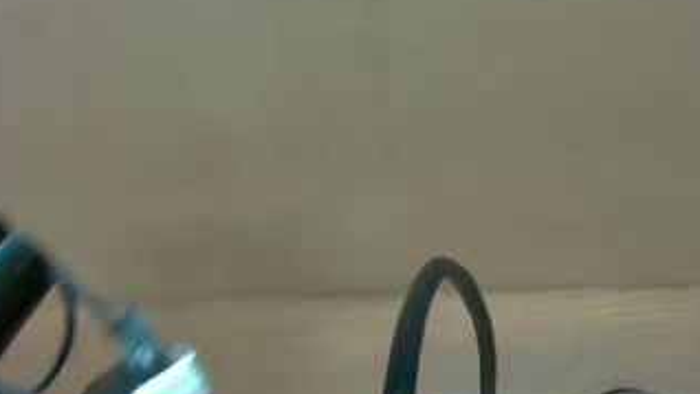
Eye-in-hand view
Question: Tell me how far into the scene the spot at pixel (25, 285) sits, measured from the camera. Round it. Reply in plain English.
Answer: 38 centimeters or so.

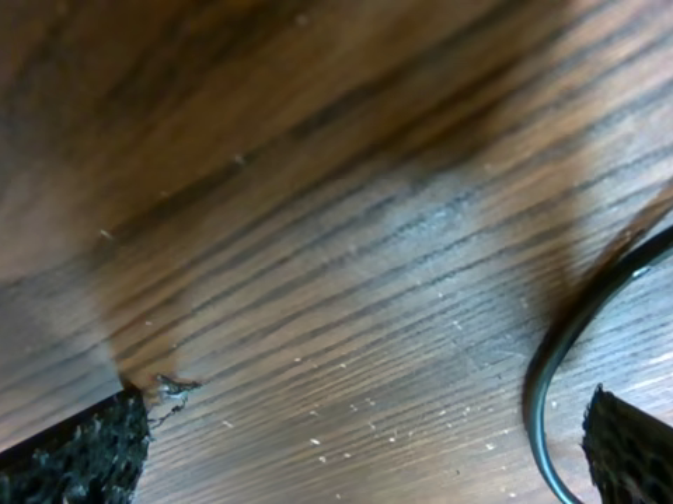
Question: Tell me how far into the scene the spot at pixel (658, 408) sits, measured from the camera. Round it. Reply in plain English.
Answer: 11 centimeters or so.

